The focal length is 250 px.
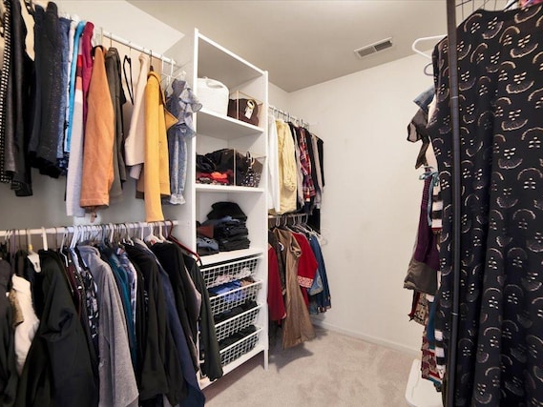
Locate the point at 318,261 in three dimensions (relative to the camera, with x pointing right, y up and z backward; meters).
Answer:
(0.42, -0.52, -2.19)

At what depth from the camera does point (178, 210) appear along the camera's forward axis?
1.46m

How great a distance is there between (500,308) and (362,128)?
199 cm

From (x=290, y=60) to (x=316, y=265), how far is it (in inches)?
69.0

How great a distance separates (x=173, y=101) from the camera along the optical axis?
1.34 meters

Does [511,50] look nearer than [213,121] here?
Yes

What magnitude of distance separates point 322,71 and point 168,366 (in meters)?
2.44

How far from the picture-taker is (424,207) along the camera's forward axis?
94 centimetres

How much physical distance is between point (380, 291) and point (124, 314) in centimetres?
195

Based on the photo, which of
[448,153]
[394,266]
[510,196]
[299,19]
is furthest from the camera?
[394,266]

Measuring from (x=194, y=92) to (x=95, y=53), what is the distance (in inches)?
17.3

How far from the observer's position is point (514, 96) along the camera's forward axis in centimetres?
51

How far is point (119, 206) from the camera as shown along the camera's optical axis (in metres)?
1.49

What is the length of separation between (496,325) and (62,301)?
1.23 meters

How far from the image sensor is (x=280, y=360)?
6.29 feet

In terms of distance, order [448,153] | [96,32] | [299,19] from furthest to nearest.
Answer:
[299,19]
[96,32]
[448,153]

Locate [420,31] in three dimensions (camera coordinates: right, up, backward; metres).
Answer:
(1.05, 1.20, -1.71)

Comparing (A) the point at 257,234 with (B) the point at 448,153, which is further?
(A) the point at 257,234

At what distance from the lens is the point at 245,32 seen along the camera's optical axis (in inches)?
70.2

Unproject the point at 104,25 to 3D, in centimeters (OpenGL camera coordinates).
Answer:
(-97, 104, -147)

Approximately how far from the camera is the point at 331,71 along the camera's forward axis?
2.28 meters

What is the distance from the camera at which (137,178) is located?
3.96ft

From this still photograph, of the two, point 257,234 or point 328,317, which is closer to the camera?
point 257,234
